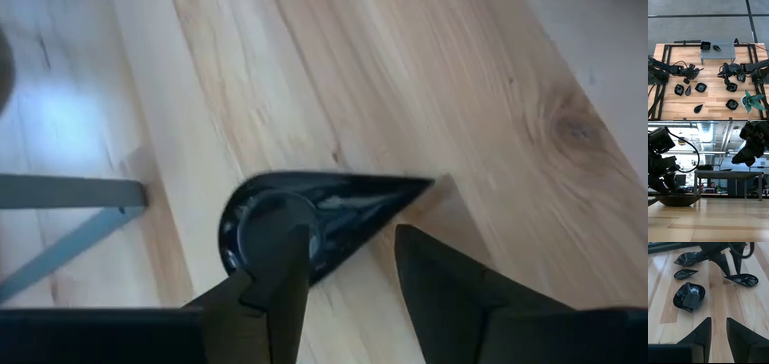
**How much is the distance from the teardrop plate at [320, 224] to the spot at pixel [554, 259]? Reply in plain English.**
The teardrop plate at [320, 224] and the spot at pixel [554, 259] are 74 mm apart.

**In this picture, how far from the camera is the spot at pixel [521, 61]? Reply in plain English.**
The distance between the camera and the spot at pixel [521, 61] comes out to 107 mm.

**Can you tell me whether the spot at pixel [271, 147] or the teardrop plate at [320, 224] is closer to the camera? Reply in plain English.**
Of the spot at pixel [271, 147] and the teardrop plate at [320, 224], the one in front from the camera's view is the teardrop plate at [320, 224].

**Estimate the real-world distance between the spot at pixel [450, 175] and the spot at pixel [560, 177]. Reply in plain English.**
The spot at pixel [450, 175] and the spot at pixel [560, 177] are 31 mm apart.

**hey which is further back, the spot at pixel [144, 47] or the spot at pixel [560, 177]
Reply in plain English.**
Between the spot at pixel [144, 47] and the spot at pixel [560, 177], the one lying at greater depth is the spot at pixel [144, 47].

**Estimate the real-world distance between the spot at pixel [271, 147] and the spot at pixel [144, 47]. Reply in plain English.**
Taking depth into account, the spot at pixel [271, 147] and the spot at pixel [144, 47] are 109 mm apart.

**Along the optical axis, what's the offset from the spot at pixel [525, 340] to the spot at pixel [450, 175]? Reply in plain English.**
The front-to-back separation from the spot at pixel [525, 340] back to the spot at pixel [450, 175] is 67 mm.

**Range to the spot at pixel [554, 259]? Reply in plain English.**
The camera sees the spot at pixel [554, 259] at a depth of 102 mm.

